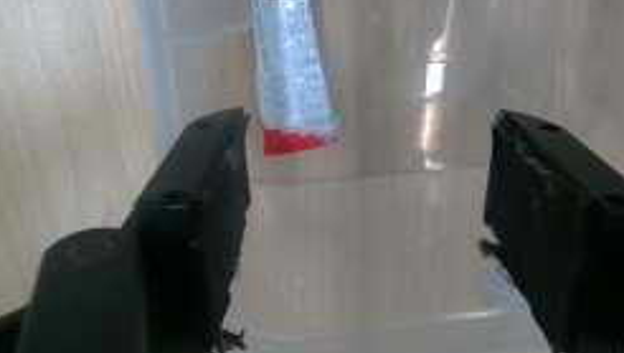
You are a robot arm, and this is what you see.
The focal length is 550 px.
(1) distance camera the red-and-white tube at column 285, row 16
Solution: 189 millimeters
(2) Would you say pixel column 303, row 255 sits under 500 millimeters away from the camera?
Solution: Yes
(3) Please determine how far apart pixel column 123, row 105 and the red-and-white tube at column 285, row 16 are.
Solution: 79 millimeters
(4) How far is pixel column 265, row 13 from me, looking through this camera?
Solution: 190 millimeters
